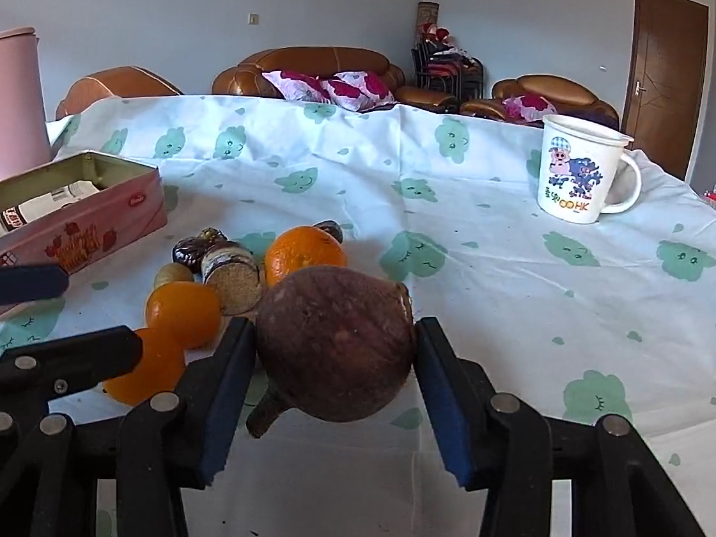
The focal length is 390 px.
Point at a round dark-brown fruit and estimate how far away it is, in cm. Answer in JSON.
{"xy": [335, 342], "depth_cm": 9.8}
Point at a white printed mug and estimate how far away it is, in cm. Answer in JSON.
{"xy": [580, 155], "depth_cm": 31.9}
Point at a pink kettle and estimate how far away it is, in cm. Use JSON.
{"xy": [5, 114], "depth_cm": 38.7}
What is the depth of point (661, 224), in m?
0.284
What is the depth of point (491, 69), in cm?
398.1
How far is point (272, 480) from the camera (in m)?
0.125
